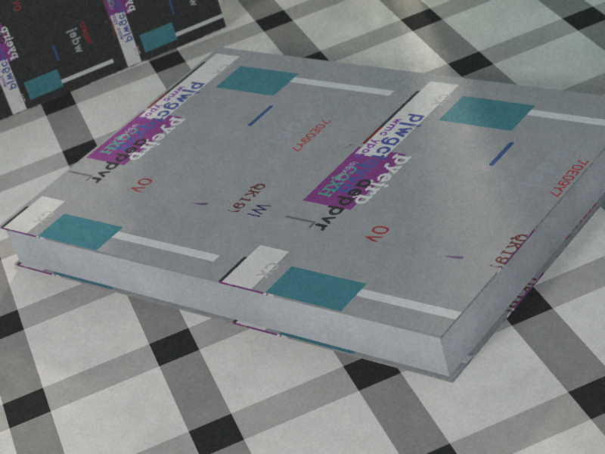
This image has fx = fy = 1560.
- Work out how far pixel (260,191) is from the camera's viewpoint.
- 61.9 cm.
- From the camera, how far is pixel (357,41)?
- 75.1 cm.
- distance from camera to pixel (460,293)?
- 53.1 cm.
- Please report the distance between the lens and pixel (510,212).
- 56.4 cm.
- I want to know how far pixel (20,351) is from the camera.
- 60.5 cm.
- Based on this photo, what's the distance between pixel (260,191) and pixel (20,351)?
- 11.3 cm.
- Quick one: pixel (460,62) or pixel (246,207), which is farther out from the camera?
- Pixel (460,62).
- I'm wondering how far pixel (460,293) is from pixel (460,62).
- 20.4 cm.
